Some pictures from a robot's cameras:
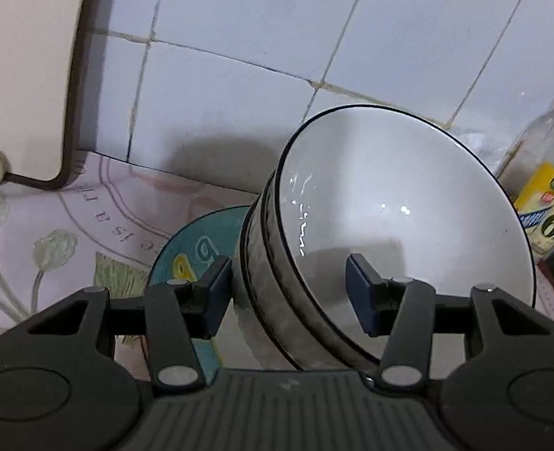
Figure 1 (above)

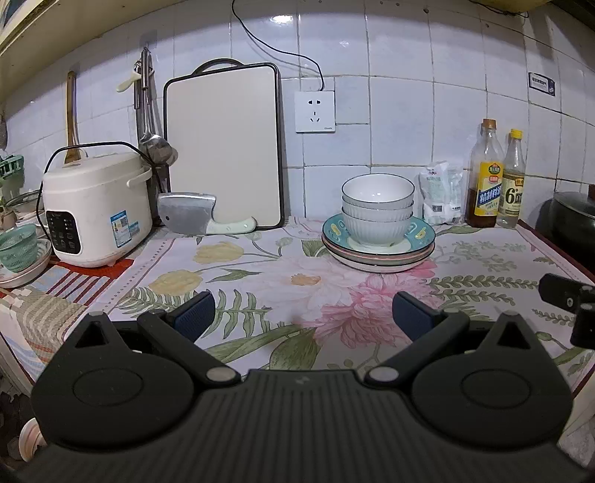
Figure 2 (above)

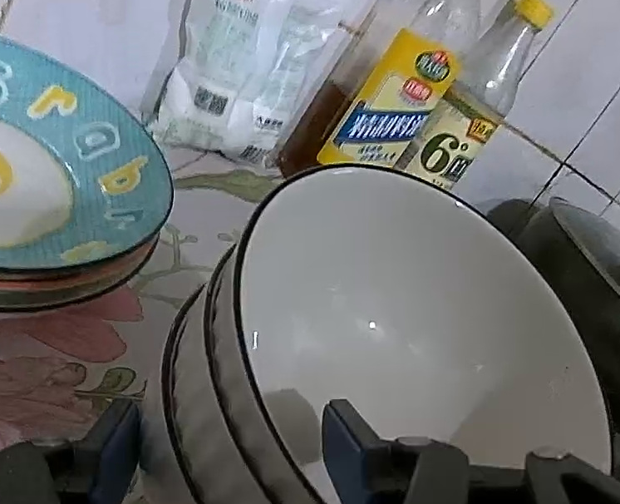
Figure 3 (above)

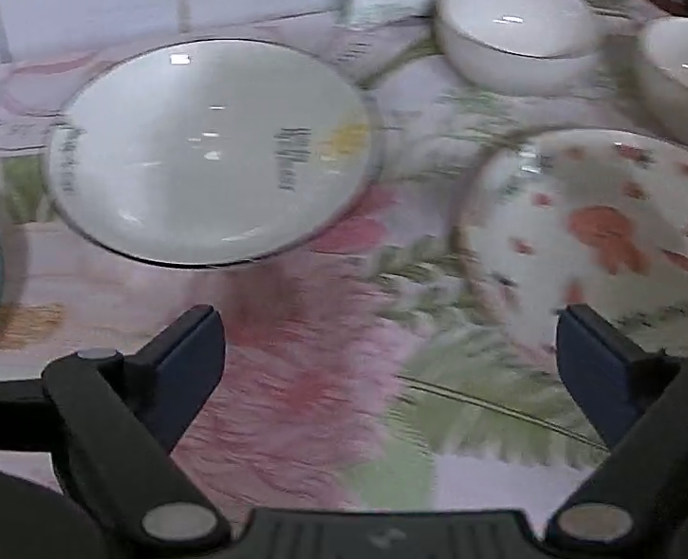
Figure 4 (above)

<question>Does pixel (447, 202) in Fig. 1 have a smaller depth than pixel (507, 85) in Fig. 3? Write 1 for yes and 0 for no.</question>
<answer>1</answer>
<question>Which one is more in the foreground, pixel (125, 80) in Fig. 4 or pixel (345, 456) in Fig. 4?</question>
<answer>pixel (345, 456) in Fig. 4</answer>
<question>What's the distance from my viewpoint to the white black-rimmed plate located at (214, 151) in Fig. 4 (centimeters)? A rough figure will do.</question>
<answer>~43 centimetres</answer>
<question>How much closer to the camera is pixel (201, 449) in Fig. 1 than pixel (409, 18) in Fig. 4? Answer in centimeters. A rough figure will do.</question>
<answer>49 centimetres</answer>
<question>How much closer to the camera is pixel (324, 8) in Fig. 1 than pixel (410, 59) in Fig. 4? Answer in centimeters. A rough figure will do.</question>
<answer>25 centimetres</answer>
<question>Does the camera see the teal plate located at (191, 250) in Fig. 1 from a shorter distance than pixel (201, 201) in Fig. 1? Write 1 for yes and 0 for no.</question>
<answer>1</answer>
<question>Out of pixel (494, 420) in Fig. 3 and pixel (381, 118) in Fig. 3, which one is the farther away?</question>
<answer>pixel (381, 118) in Fig. 3</answer>
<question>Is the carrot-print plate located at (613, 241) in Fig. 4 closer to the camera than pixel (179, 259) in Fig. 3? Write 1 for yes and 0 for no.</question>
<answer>0</answer>
